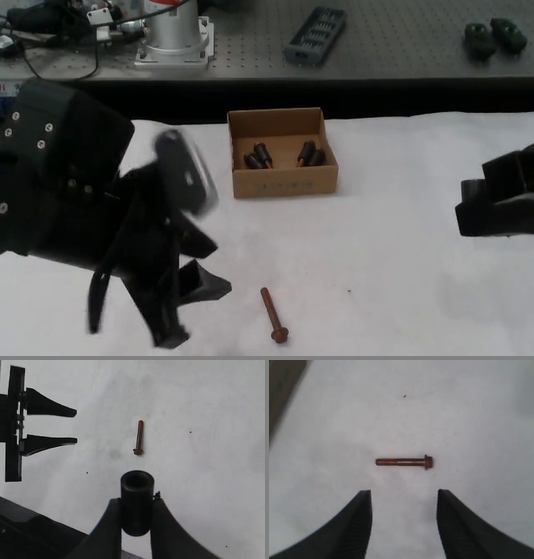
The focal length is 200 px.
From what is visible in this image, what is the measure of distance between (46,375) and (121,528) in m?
0.606

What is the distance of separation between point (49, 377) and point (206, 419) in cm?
44.2

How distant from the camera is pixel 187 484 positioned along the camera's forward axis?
374 millimetres

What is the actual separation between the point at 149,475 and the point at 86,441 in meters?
0.395

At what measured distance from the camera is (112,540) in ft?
0.256

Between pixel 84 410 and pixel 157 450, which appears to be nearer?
pixel 157 450

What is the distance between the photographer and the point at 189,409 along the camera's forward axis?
0.407 m

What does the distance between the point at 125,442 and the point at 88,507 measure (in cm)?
16.0

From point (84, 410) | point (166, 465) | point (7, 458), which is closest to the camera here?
point (7, 458)

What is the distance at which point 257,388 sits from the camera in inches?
14.58

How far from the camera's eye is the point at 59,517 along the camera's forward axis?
0.461 m

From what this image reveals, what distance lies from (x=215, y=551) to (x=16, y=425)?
1.143 feet

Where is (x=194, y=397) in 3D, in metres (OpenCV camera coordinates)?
(0.120, -0.106, 0.409)

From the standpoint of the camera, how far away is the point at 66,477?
478mm

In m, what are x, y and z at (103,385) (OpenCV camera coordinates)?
(-0.076, -0.159, 0.500)

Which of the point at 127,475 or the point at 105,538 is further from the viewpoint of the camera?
the point at 127,475

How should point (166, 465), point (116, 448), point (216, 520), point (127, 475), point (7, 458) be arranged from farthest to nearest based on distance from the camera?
point (116, 448)
point (166, 465)
point (216, 520)
point (7, 458)
point (127, 475)

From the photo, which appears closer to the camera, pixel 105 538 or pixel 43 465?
pixel 105 538

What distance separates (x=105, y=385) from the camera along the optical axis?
498mm

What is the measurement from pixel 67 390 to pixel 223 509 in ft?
1.503

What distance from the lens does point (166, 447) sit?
0.405 m

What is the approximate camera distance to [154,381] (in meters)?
0.452

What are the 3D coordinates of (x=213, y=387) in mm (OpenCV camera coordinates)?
(153, -124, 400)
